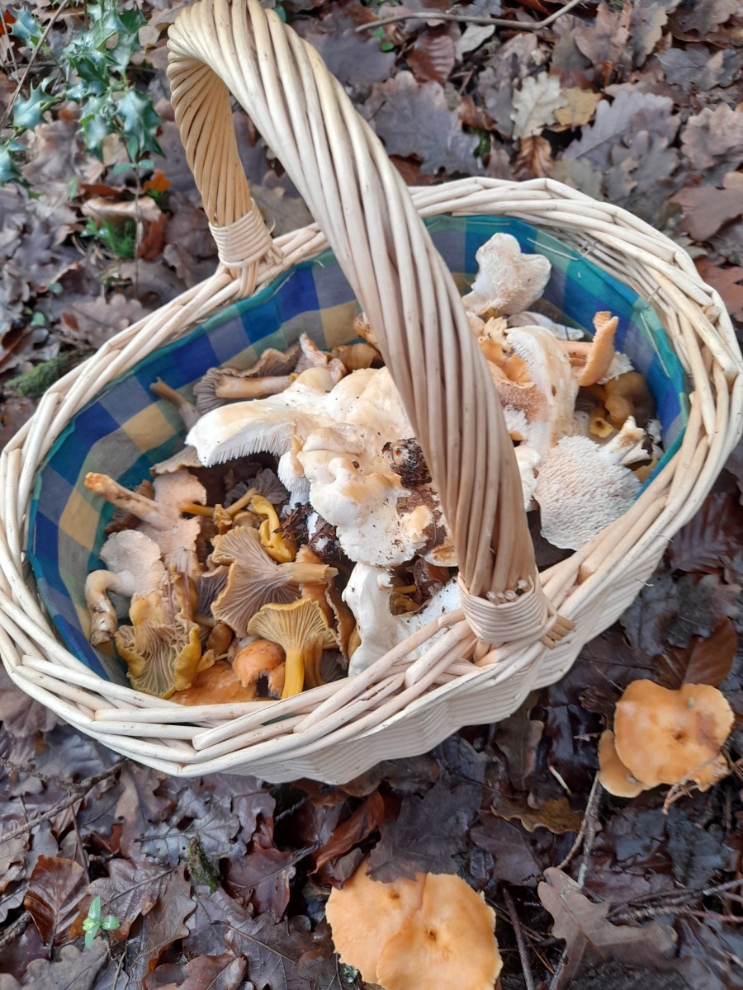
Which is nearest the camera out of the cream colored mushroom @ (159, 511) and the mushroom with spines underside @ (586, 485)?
That would be the mushroom with spines underside.
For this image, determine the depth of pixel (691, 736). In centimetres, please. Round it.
Roughly 44 cm from the viewpoint.
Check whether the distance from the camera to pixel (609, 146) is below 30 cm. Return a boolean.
false
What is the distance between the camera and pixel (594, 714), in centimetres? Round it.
Roughly 49 cm.
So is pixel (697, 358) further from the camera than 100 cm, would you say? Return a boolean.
false
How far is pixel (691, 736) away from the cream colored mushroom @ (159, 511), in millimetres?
About 352 mm apart.
